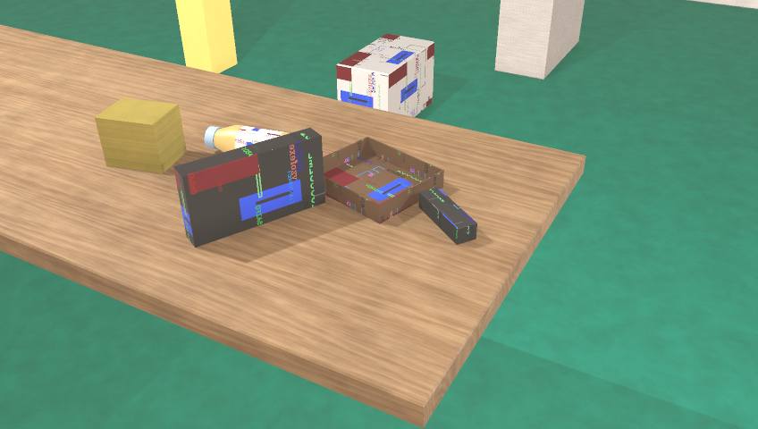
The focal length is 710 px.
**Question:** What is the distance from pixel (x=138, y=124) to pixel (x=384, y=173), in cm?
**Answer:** 31.9

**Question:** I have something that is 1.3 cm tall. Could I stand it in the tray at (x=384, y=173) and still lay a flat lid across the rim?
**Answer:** Yes.

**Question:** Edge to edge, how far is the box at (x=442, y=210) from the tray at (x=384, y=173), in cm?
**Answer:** 0.9

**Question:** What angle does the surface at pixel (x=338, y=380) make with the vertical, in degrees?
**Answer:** 0

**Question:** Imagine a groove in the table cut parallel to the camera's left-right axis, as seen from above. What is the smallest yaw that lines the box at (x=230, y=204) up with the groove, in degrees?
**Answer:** 34

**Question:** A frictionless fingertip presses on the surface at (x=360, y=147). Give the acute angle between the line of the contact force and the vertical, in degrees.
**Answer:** 90

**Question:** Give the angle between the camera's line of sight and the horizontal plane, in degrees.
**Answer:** 33

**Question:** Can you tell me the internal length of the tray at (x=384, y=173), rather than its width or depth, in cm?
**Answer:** 13.2

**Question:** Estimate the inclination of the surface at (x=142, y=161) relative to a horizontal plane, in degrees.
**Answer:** 90

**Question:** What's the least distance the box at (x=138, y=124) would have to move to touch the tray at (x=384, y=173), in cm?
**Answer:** 18.7

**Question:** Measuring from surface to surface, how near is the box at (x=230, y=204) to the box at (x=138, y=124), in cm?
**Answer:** 15.6

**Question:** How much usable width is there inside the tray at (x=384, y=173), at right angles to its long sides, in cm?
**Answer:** 11.1

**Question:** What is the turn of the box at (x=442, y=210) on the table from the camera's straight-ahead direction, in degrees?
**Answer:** 26

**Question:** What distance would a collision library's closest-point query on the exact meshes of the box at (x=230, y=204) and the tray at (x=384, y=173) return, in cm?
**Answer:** 0.7

